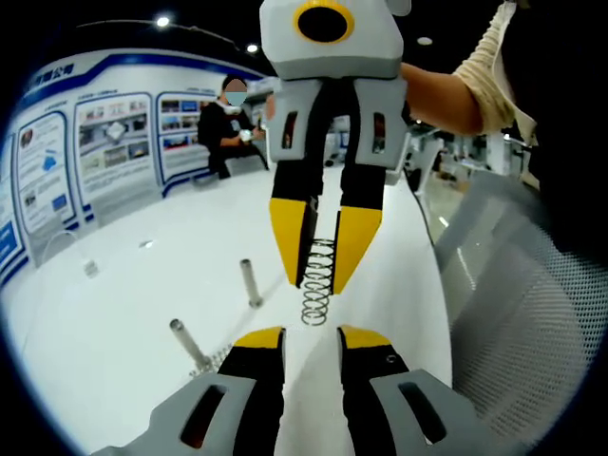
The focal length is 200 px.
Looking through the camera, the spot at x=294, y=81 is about 10.2 centimetres away.
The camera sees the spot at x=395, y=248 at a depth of 32.0 centimetres.
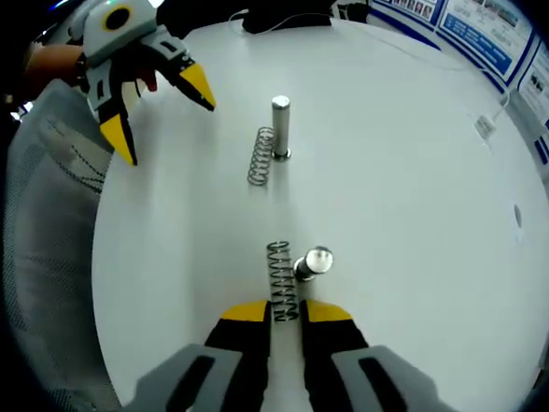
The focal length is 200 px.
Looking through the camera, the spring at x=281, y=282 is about 12.5 centimetres away.
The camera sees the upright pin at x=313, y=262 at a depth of 7.5 centimetres.
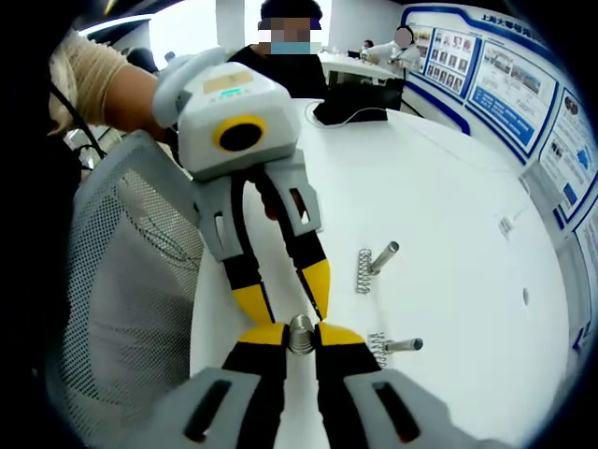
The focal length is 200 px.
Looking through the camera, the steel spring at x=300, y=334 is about 10.5 centimetres away.
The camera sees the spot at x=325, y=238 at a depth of 24.7 centimetres.
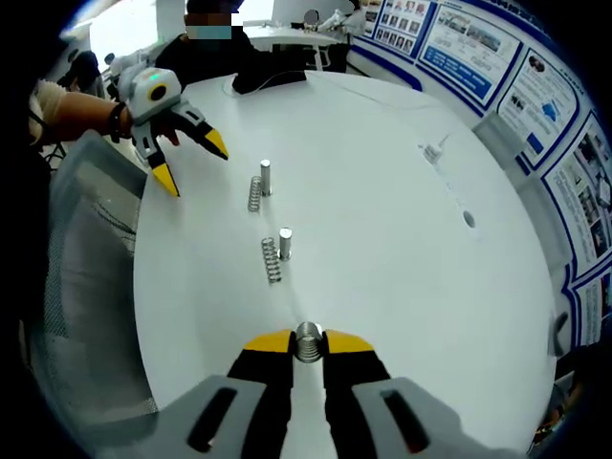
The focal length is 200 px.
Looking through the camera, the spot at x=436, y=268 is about 26.3 centimetres away.
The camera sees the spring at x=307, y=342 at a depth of 10.3 centimetres.
